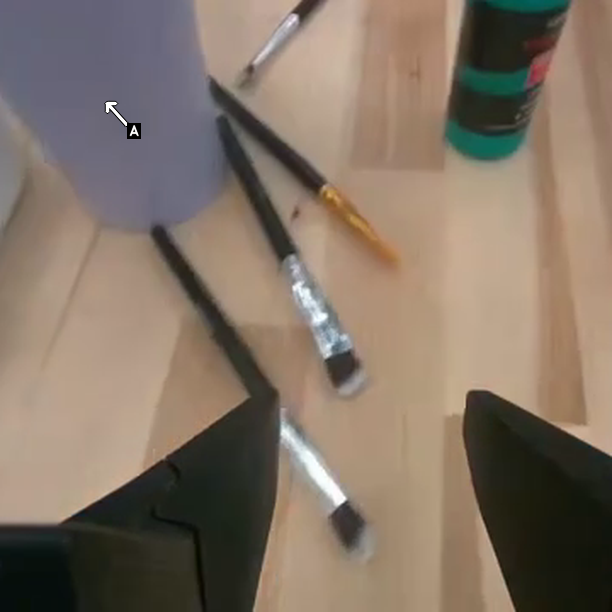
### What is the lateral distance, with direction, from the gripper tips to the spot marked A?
left by 7.5 centimeters

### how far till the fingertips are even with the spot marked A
7.2 centimeters

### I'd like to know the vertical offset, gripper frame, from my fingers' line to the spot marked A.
up by 5.8 centimeters

